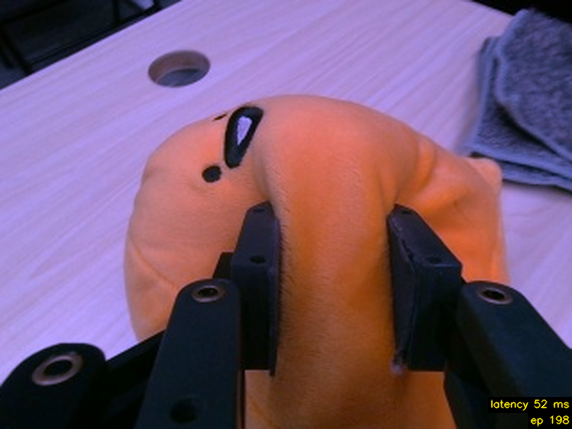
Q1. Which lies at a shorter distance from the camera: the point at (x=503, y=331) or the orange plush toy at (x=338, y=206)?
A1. the point at (x=503, y=331)

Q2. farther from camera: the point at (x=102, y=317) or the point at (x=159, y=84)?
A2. the point at (x=159, y=84)

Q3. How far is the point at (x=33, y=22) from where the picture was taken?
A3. 138.1 cm

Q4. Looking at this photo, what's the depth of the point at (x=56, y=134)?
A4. 27.8 cm

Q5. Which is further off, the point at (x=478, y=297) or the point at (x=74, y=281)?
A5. the point at (x=74, y=281)

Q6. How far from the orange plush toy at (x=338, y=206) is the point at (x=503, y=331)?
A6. 4.4 cm

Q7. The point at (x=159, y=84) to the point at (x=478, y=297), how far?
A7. 29.7 cm

